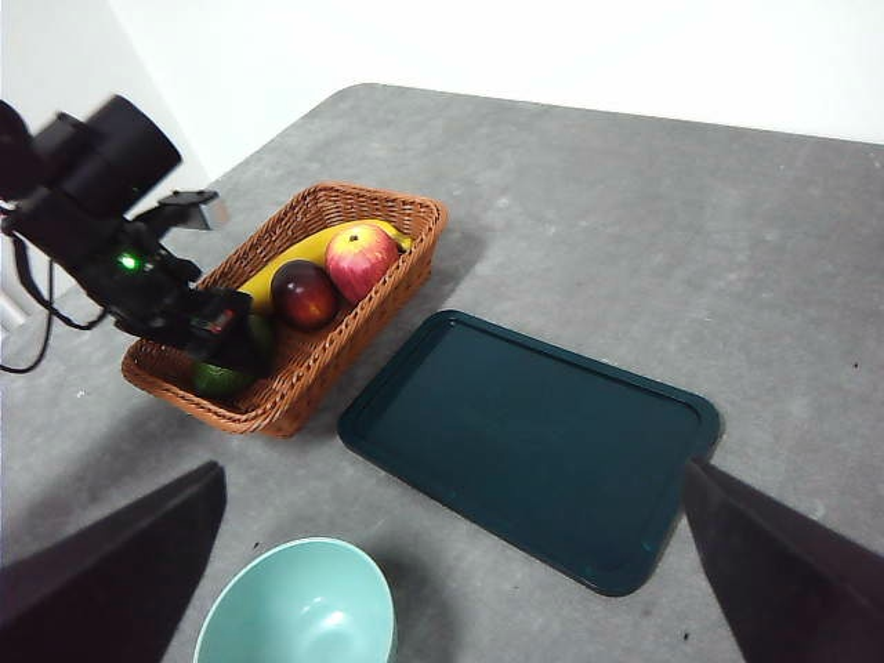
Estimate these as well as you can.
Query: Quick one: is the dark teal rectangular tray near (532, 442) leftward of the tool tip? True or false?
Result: False.
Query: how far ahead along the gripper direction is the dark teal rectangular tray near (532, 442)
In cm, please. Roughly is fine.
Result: 31 centimetres.
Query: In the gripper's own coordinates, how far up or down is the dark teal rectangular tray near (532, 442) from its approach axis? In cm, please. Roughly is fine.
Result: 18 centimetres down.
